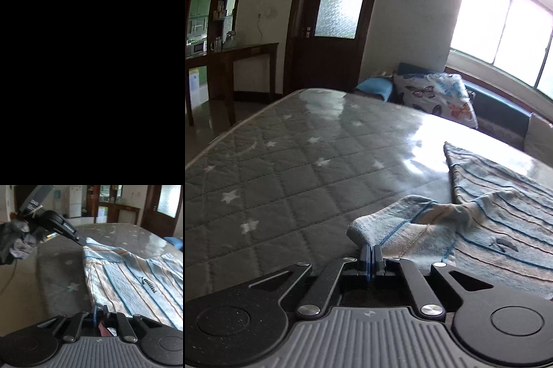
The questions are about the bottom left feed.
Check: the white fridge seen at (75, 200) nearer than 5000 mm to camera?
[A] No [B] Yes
[B]
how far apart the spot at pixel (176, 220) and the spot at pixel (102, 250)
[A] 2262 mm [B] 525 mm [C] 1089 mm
[A]
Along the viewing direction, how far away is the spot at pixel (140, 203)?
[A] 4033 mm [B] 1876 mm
[B]
